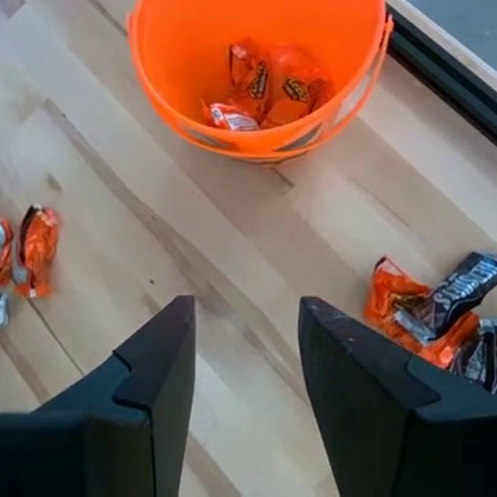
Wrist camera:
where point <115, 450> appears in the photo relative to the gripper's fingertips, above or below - below
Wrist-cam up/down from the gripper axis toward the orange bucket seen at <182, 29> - up
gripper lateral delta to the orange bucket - 3.4 cm left
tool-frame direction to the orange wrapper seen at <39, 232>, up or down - down
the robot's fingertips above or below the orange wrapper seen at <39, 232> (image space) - below
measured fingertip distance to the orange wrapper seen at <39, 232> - 31.3 cm
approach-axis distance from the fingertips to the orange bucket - 25.2 cm
